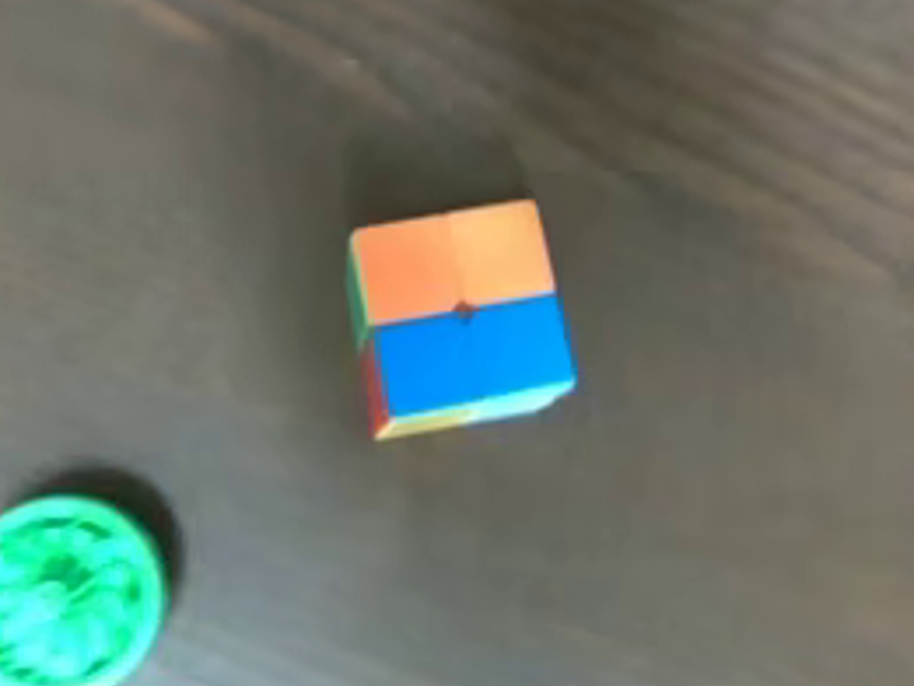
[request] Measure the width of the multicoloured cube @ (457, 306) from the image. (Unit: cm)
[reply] 5.0 cm
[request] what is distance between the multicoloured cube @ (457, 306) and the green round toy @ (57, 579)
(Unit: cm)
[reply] 12.2 cm
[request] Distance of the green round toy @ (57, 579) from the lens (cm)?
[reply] 28.6 cm
